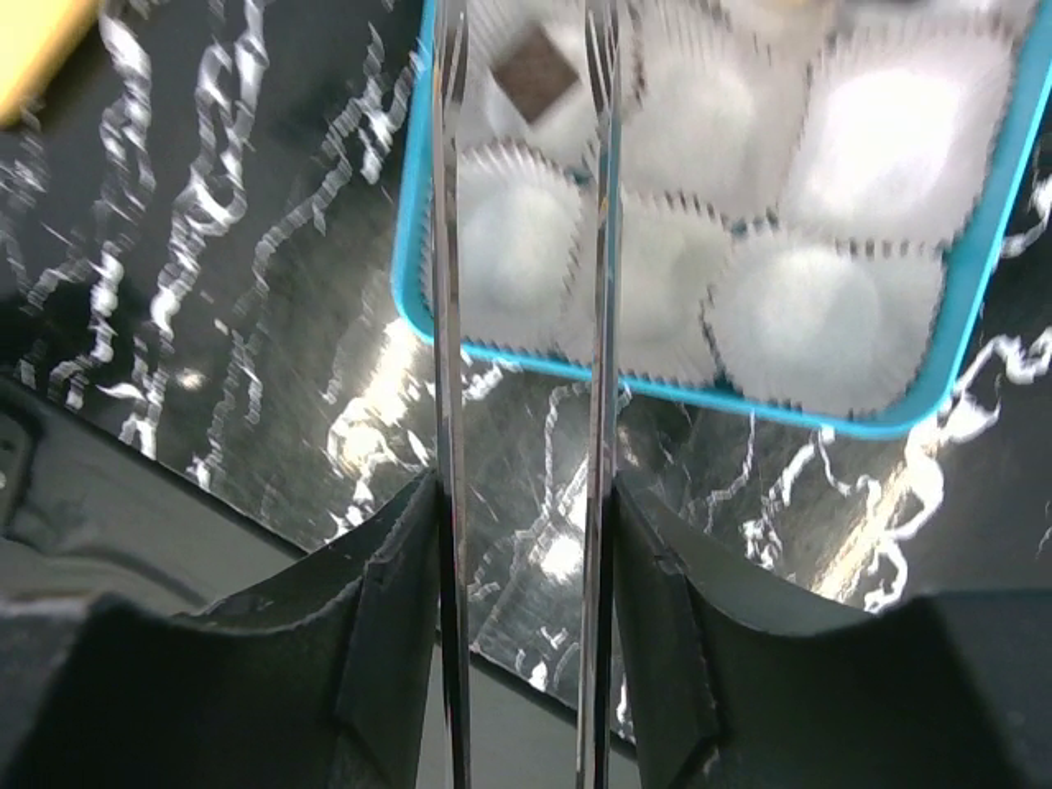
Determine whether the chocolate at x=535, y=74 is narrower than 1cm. No
